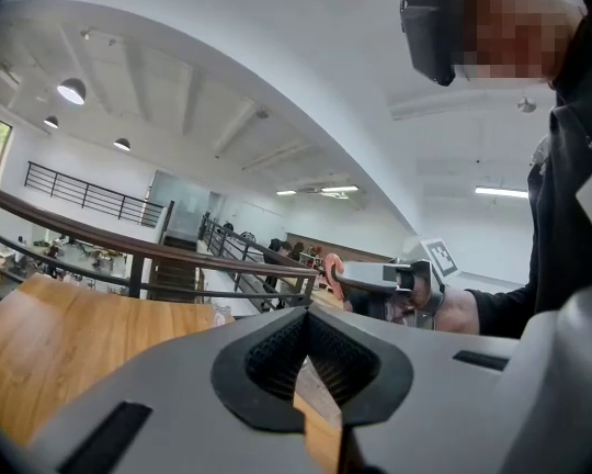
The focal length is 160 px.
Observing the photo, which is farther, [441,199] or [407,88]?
[441,199]

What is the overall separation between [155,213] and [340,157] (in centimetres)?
568.3

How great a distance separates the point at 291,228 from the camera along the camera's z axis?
19.051ft

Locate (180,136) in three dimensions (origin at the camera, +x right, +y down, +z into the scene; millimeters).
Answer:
(-3392, -2835, 3842)

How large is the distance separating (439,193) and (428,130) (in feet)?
5.813

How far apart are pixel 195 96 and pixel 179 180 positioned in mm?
3274

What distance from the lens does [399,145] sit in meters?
1.849

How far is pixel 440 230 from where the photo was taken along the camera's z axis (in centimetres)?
265.2

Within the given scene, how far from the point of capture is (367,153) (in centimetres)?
132.2

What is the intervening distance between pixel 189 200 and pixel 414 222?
6.553m

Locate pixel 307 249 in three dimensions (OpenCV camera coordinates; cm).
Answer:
(35.8, 40.1, 519.5)

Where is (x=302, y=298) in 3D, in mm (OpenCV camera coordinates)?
(40, 451, 1170)

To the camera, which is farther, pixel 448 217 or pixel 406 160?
pixel 448 217

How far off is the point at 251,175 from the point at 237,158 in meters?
0.858

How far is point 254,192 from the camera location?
5.652 meters

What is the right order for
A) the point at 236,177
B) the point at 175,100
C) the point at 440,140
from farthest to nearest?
the point at 236,177 > the point at 175,100 > the point at 440,140

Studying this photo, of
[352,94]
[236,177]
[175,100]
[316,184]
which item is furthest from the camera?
[236,177]

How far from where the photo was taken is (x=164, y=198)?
469.8 cm

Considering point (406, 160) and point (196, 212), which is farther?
point (196, 212)

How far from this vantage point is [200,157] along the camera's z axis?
446.1 cm

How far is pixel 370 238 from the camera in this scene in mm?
3872

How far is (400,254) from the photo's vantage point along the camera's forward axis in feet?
10.699

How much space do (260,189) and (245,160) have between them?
47.18 inches
